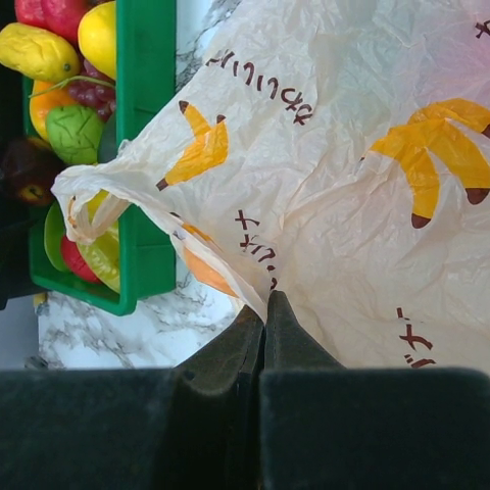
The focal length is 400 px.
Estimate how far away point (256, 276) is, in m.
0.144
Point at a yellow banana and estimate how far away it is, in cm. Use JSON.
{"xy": [205, 153], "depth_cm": 20.0}
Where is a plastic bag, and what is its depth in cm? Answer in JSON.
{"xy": [387, 162], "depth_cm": 23.0}
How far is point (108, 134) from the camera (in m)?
0.364
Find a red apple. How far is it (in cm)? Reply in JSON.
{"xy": [71, 255], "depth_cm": 41.2}
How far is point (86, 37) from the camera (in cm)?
35.1
